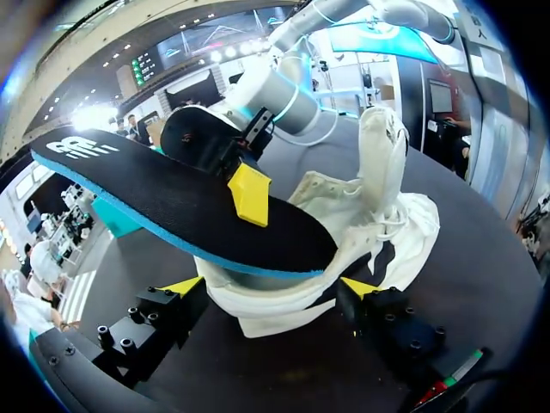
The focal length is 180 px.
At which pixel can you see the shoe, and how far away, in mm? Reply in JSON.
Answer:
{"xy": [378, 207], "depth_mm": 133}

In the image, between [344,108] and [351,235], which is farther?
[344,108]

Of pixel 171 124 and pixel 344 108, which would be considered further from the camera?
pixel 344 108

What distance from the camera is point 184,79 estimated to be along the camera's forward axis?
14.731 ft

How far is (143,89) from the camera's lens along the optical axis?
13.409 ft

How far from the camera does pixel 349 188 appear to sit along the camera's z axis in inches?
6.20

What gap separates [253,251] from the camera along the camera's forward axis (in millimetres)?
91

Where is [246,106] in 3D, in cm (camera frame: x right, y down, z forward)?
(-4.2, -16.2, 24.6)

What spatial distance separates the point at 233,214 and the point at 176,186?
0.037 metres

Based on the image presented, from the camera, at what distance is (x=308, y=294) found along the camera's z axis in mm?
117

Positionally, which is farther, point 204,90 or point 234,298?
point 204,90

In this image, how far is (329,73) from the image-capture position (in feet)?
11.632

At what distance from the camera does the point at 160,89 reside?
438.1cm

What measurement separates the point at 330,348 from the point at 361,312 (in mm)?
106

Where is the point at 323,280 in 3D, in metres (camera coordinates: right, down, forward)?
(0.034, 0.047, 0.114)

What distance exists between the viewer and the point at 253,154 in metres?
0.181

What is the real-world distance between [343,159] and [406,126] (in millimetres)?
1768

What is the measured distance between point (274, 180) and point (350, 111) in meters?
4.318

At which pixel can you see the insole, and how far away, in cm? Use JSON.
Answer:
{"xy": [173, 202], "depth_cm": 7.9}
